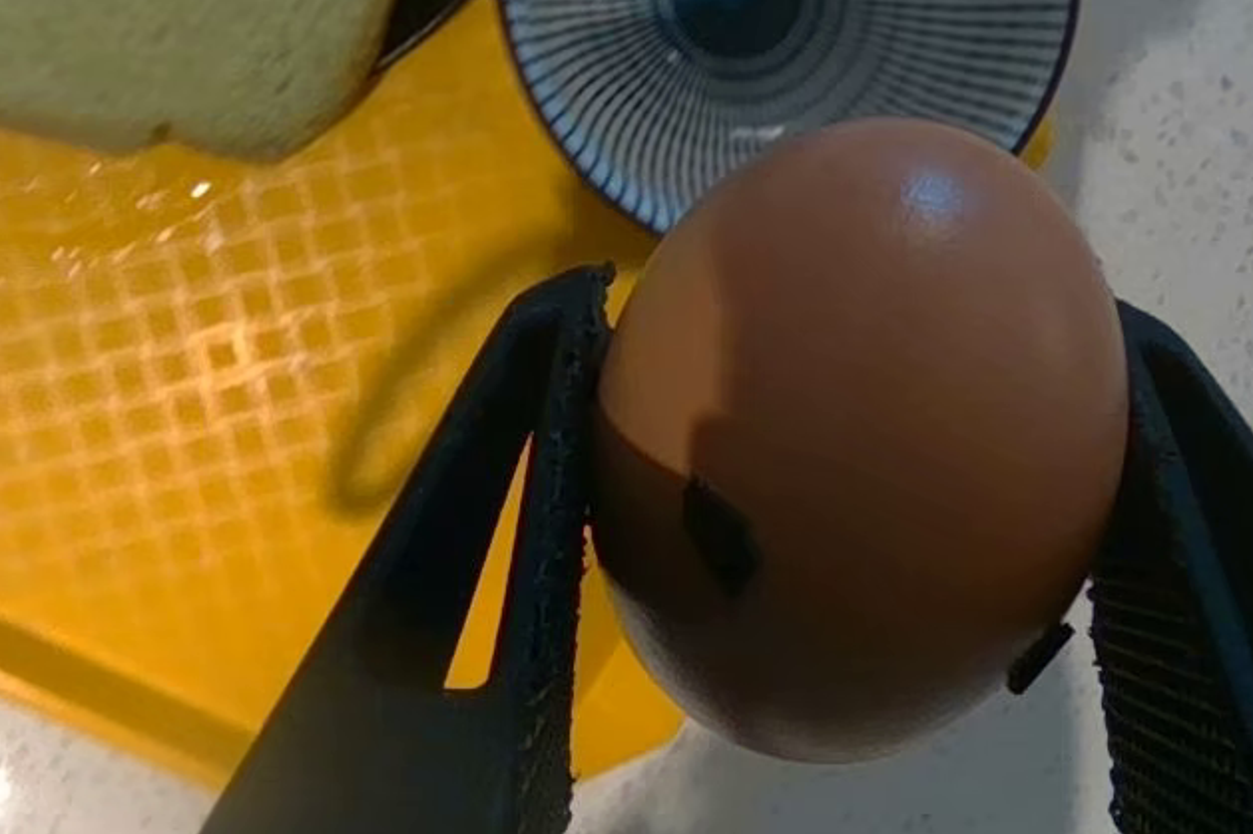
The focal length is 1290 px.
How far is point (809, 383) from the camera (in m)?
0.091
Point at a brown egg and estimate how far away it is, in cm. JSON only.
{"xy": [863, 367], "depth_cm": 9.1}
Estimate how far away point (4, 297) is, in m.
0.290
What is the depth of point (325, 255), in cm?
30.0
